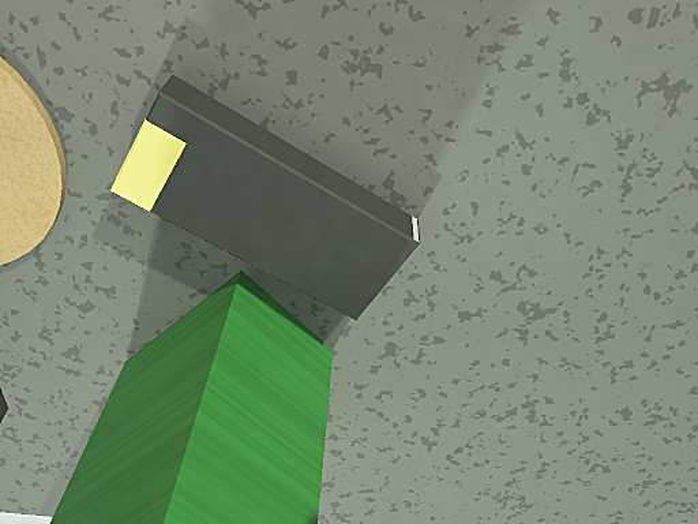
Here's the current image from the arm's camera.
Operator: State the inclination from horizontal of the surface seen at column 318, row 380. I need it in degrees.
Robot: 90°
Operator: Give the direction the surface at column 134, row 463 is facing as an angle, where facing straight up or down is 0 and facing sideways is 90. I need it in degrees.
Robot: 90°
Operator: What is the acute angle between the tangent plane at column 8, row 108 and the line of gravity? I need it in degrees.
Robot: 90°
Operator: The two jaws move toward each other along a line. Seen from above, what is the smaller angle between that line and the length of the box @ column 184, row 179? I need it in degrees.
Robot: 33°
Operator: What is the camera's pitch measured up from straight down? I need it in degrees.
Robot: 33°
